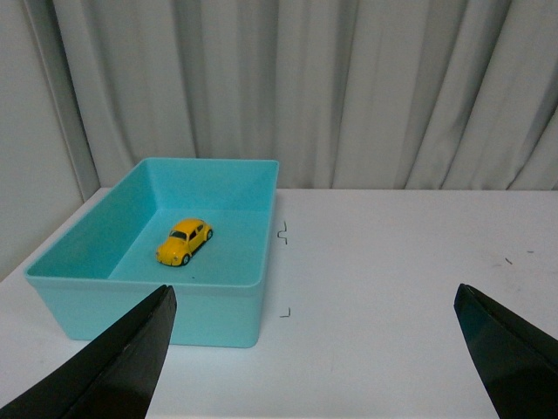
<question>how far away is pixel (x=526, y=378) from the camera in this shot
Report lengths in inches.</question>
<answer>3.0</answer>
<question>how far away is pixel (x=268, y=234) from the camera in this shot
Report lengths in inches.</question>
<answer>15.9</answer>
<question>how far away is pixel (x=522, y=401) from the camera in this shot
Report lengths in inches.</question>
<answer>3.0</answer>
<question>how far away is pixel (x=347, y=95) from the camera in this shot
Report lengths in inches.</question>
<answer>23.1</answer>
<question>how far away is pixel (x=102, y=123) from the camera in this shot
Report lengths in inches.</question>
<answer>23.8</answer>
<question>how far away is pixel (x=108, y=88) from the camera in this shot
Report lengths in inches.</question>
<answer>22.9</answer>
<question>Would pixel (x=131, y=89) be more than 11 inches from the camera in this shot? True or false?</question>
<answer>True</answer>
